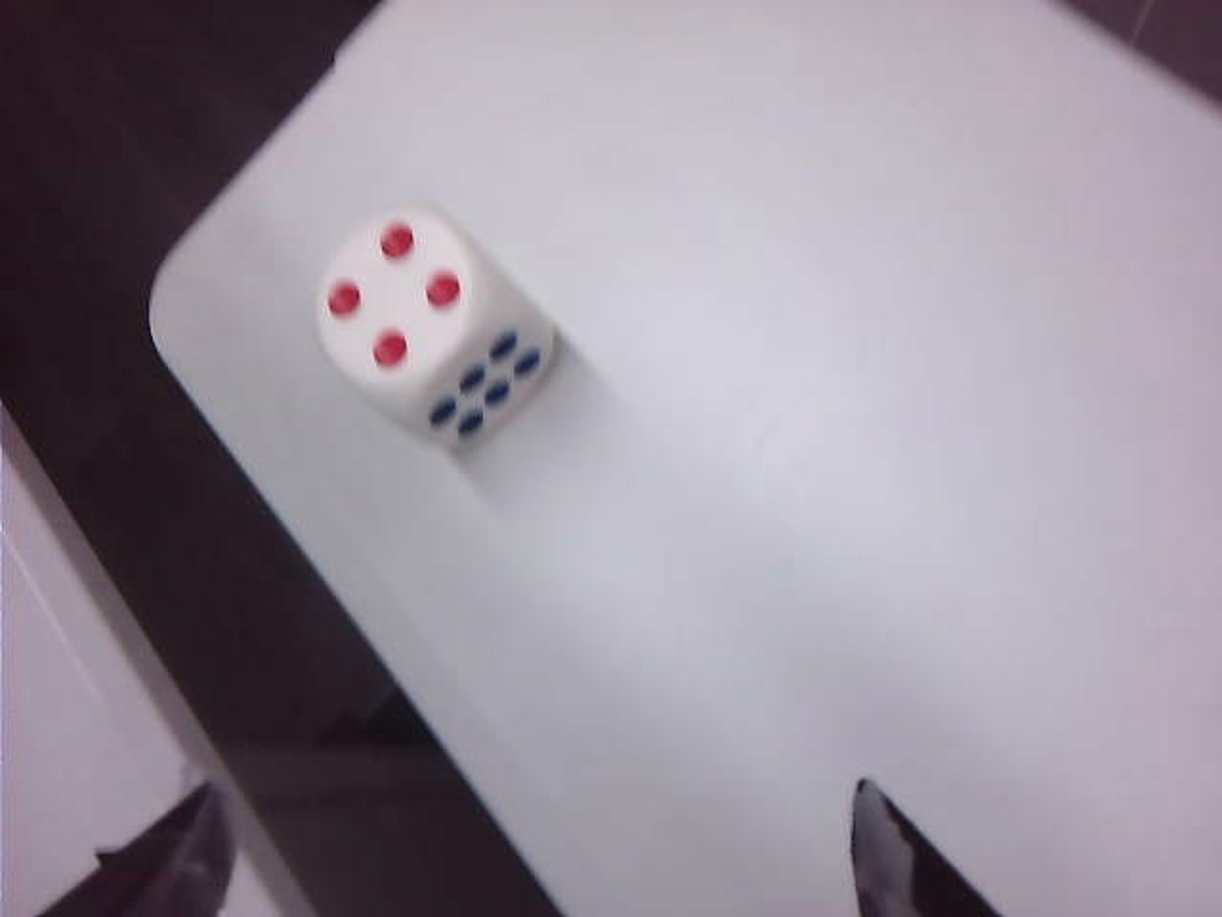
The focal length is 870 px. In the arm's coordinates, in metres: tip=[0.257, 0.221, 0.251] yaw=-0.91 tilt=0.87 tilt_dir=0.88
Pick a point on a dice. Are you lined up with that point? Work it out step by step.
Dice: pixel (428, 321)
Spot straight below the gripper: (781, 739)
Gap right in the image ≈ -0.133 m
Gap up in the image ≈ 0.165 m
Image right, in the arm's axes = (cos(yaw), sin(yaw)) = (cos(-0.91), sin(-0.91)) = (0.614, -0.790)
Image up, in the arm's axes = (-sin(yaw), cos(yaw)) = (0.790, 0.614)
Move = gap right × image right + gap up × image up = -0.133 × (0.614, -0.790) + 0.165 × (0.790, 0.614) = (0.049, 0.206) m
New position = tip + move = (0.257, 0.221) + (0.049, 0.206) = (0.306, 0.427) m
Length of the move = √(0.049² + 0.206²) = 0.212 m
Lined up (within 0.02 m)? 0.212 ≥ 0.02, so no
